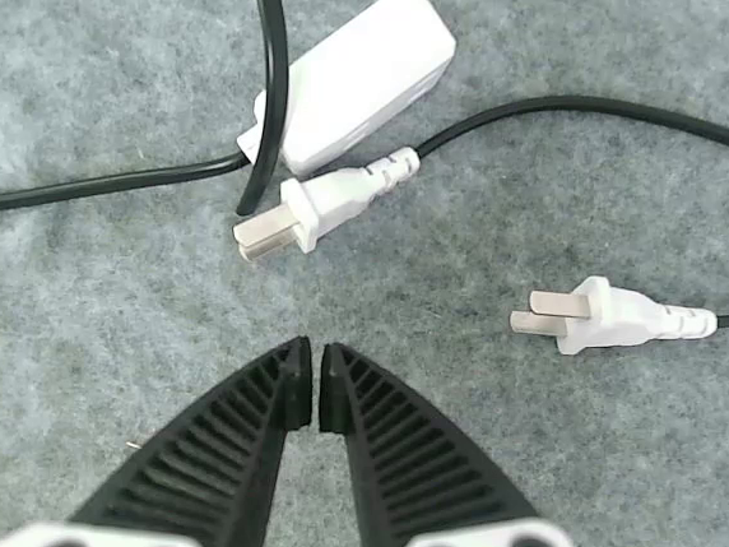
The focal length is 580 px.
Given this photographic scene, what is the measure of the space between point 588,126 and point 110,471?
0.164m

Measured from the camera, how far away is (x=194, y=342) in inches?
6.31

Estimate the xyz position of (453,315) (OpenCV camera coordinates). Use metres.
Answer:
(0.025, 0.012, 0.164)

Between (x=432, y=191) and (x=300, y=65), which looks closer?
(x=300, y=65)

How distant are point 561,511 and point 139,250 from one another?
0.138 meters

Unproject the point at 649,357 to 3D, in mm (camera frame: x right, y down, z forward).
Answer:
(80, 24, 168)

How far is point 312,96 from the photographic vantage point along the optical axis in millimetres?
133

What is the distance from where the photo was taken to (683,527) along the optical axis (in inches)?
6.60

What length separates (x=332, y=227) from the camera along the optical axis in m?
0.151

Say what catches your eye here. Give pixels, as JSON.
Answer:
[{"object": "black cable", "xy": [275, 74]}]

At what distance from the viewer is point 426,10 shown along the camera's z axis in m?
0.136

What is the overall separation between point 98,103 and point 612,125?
14.5 centimetres

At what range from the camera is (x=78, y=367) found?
0.521 feet

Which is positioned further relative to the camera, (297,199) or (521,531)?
(297,199)

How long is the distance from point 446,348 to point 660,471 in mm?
69

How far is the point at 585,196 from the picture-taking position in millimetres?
167

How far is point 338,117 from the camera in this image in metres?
0.134

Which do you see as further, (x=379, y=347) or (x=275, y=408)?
(x=379, y=347)
